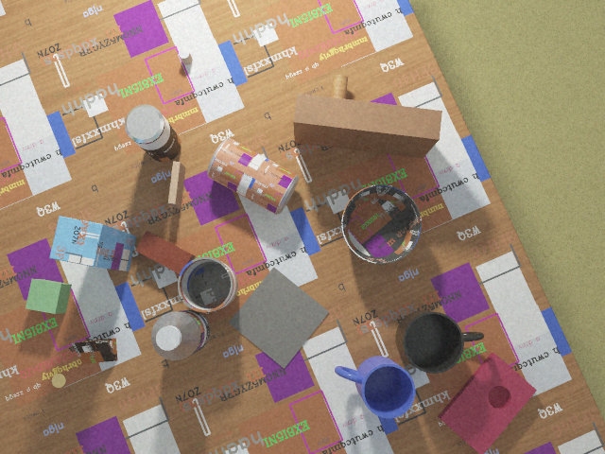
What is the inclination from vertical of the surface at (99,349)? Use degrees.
39
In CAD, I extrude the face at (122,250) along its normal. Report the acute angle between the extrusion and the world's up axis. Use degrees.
90
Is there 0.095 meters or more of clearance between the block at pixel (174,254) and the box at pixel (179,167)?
no
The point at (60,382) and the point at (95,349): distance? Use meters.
0.081
